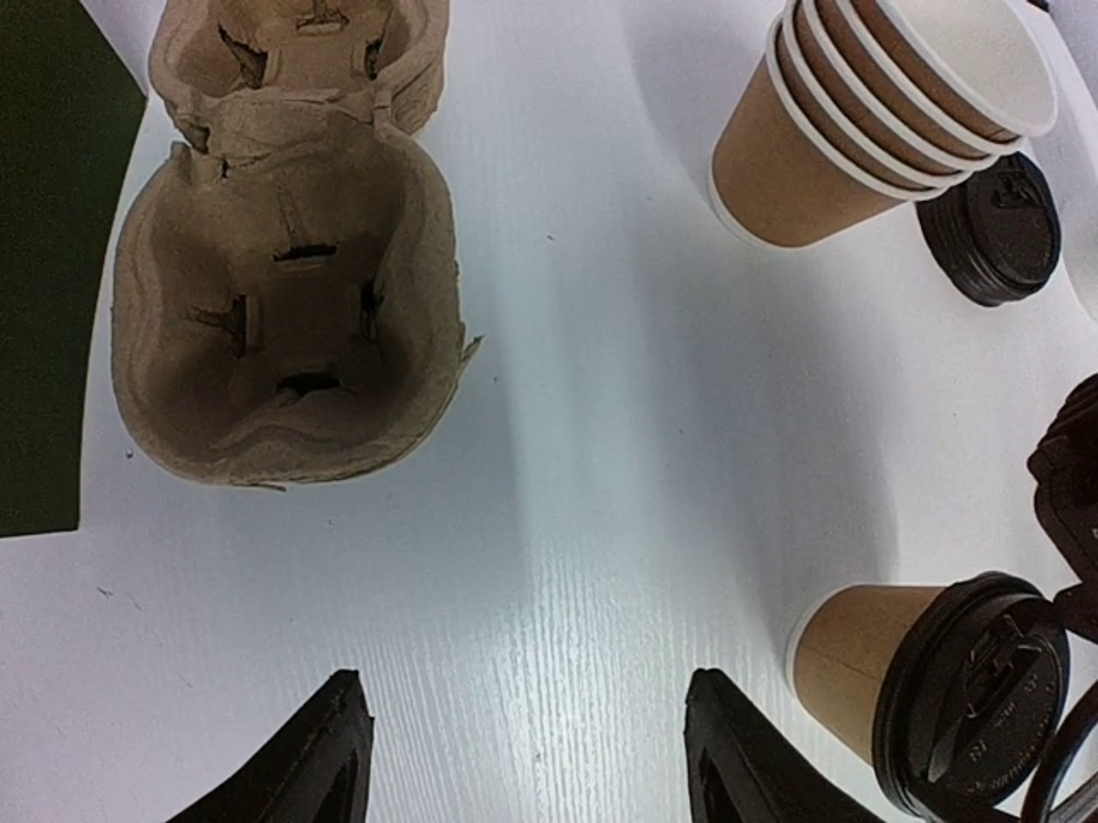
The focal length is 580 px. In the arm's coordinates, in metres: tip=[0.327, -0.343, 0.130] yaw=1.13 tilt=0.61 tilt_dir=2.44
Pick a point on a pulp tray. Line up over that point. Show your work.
Pulp tray: at (283, 309)
Where the gripper would land: (475, 585)
Offset right in the image ≈ -0.070 m
Offset up in the image ≈ 0.096 m
Image right, in the arm's axes = (cos(yaw), sin(yaw)) = (cos(1.13), sin(1.13)) = (0.427, 0.904)
Image up, in the arm's axes = (-sin(yaw), cos(yaw)) = (-0.904, 0.427)
Move = offset right × image right + offset up × image up = -0.070 × (0.427, 0.904) + 0.096 × (-0.904, 0.427) = (-0.117, -0.022) m
New position = tip + move = (0.327, -0.343) + (-0.117, -0.022) = (0.210, -0.365) m
Length of the move = √((-0.117)² + (-0.022)²) = 0.119 m
Lined up before moving (within 0.02 m)? 0.119 ≥ 0.02, so no
